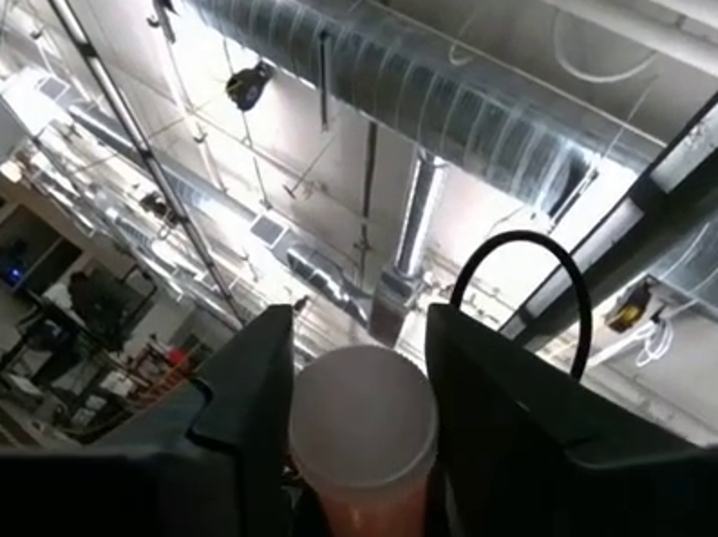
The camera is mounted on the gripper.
(1) What is the current distance between the fingertips and the smooth white plastic cap located at column 362, row 418?
Solution: 23 millimetres
